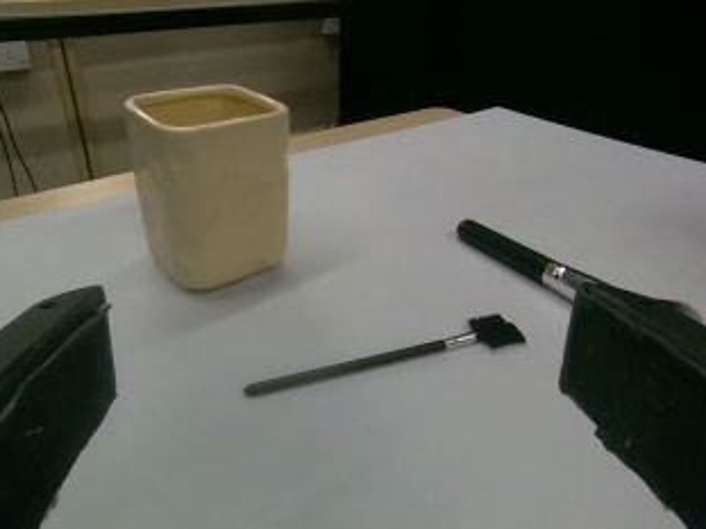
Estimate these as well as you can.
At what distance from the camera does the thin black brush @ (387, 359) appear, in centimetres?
26.7 cm.
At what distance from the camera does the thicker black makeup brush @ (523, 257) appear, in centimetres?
33.5 cm.
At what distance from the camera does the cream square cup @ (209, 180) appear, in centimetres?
27.3 cm.
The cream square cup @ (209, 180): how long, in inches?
Somewhere around 5.2 in.
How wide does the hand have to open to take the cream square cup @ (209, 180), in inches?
roughly 3.6 in
